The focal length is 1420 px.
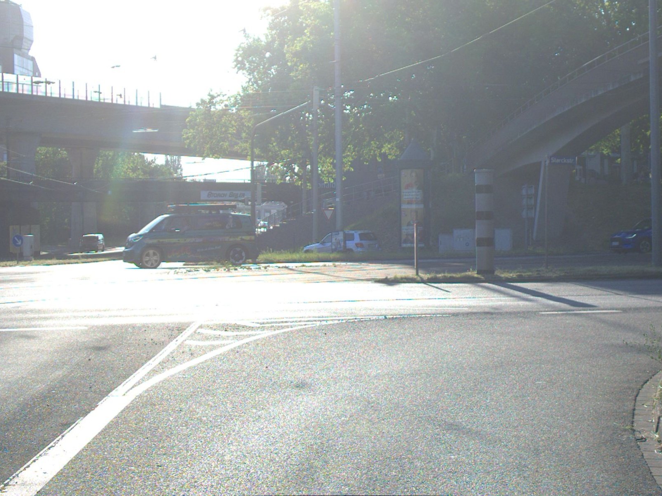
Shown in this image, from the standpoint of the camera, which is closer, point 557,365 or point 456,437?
point 456,437

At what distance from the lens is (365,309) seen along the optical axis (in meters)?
23.1

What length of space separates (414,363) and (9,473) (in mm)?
6886

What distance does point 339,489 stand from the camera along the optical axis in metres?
8.03

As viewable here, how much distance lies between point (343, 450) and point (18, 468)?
2104 millimetres

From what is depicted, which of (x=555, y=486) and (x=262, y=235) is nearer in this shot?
(x=555, y=486)

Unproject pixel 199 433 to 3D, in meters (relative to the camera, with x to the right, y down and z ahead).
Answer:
(-0.92, 1.30, 9.96)

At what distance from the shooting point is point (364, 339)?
17.6m

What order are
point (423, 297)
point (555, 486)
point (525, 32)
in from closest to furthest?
1. point (555, 486)
2. point (423, 297)
3. point (525, 32)

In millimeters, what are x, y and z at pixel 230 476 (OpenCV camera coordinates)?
(-598, 1346, 8408)

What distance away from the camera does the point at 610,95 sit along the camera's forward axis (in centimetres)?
5633

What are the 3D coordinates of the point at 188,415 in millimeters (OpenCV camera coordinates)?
(-1104, 1288, 10982)

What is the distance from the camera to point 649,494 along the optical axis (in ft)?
26.4

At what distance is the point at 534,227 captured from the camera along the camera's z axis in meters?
74.6

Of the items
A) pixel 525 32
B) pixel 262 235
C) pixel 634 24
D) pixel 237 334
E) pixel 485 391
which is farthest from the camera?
pixel 525 32

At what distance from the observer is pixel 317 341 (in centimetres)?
1747

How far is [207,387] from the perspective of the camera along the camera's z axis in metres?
12.8

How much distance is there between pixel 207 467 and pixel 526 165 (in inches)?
2746

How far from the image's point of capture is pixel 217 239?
49293mm

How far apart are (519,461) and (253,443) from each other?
5.96ft

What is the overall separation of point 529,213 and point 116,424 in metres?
67.2

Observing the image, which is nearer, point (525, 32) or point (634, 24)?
point (634, 24)

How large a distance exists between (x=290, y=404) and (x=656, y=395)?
132 inches
